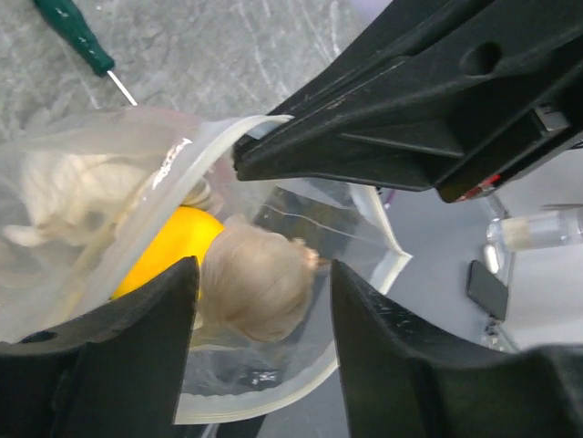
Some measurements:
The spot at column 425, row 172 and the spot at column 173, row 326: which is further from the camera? The spot at column 425, row 172
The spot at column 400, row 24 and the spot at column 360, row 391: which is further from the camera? The spot at column 400, row 24
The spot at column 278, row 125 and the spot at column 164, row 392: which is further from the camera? The spot at column 278, row 125
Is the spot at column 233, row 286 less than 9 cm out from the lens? No
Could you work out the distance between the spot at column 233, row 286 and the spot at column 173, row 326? About 3.5 cm
